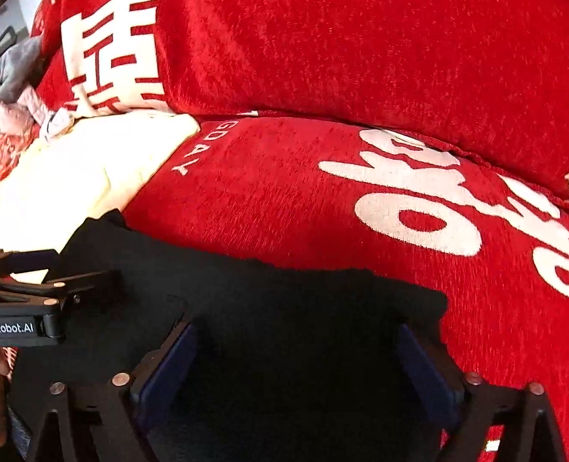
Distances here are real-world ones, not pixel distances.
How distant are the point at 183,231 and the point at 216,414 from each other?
161 mm

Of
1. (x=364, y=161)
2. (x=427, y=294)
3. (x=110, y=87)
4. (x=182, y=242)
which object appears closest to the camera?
(x=427, y=294)

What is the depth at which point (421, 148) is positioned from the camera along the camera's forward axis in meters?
0.279

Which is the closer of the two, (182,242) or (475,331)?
(475,331)

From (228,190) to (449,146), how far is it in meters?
0.273

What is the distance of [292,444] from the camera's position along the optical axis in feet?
0.285

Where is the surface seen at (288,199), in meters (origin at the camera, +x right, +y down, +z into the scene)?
(0.004, -0.029, 0.231)

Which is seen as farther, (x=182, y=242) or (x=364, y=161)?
(x=364, y=161)

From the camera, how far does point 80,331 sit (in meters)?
0.125

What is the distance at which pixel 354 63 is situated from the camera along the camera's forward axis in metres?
0.235

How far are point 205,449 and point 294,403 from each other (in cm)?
5.1

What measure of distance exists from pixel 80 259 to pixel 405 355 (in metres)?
0.225

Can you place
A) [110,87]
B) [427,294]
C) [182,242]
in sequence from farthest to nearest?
[110,87] > [182,242] > [427,294]

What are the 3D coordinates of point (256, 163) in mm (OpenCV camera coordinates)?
(-30, -73, 273)

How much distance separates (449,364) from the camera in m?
0.069

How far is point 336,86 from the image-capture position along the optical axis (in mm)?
269

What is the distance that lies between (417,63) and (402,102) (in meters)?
0.055

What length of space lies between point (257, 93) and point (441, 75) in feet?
0.775

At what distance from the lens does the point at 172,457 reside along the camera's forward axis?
81 millimetres

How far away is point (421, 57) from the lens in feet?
0.647

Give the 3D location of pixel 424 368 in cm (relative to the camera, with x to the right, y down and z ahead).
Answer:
(5.2, 5.0, 7.5)

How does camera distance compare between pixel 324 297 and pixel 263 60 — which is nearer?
pixel 324 297

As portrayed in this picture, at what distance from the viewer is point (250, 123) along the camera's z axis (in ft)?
1.117
